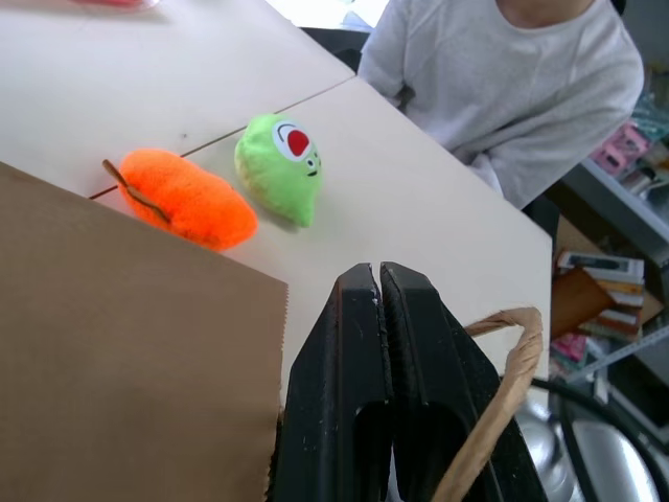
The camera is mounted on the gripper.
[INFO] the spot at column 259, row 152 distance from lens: 30.9 centimetres
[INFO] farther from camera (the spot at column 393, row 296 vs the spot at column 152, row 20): the spot at column 152, row 20
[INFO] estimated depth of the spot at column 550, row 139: 69.4 centimetres
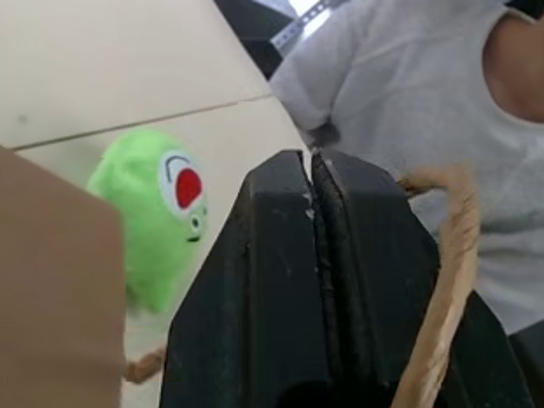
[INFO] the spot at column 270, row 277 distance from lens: 6.6 centimetres
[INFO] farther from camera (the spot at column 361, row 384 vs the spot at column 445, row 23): the spot at column 445, row 23
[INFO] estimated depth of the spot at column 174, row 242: 34.7 centimetres
